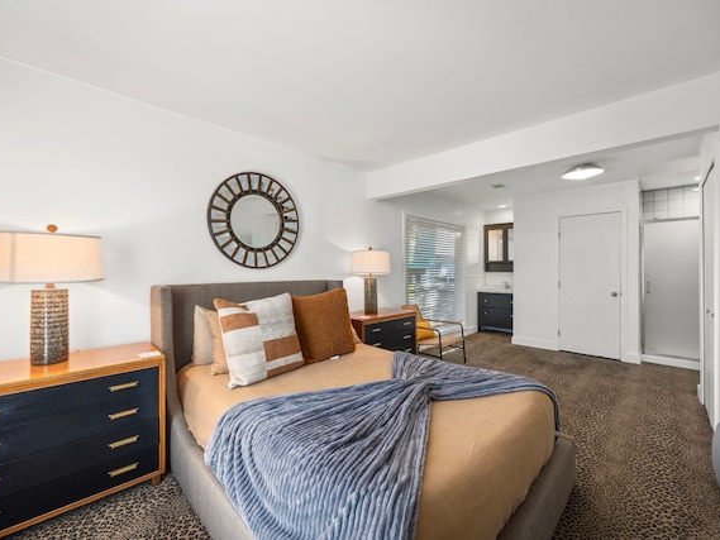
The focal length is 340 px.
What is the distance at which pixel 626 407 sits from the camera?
3.10 m

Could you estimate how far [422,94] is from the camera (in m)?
2.38

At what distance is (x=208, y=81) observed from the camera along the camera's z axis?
2.18m

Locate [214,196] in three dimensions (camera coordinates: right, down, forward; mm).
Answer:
(-1211, -611, 2789)

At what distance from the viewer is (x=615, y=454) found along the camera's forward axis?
2.35 meters

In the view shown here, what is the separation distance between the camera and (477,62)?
202 centimetres

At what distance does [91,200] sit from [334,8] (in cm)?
194

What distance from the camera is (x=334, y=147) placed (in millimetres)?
3341

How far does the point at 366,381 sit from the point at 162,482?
53.5 inches

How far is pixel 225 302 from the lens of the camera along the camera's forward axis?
220 cm

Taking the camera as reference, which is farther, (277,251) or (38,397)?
(277,251)

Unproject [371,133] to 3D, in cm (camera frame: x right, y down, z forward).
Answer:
(10, -122, 303)

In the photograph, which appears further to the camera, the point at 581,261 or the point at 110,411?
the point at 581,261

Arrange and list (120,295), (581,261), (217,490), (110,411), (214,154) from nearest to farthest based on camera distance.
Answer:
(217,490), (110,411), (120,295), (214,154), (581,261)

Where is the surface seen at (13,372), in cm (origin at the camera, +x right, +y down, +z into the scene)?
(-174, 51, 166)

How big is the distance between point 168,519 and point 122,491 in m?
0.44

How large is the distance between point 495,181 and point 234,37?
378 centimetres

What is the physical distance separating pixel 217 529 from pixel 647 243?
5.68 m

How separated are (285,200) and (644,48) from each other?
273cm

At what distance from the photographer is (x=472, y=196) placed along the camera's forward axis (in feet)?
18.2

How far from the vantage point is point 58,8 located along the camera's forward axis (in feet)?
5.06

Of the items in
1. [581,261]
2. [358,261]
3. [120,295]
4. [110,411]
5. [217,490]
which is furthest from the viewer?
[581,261]
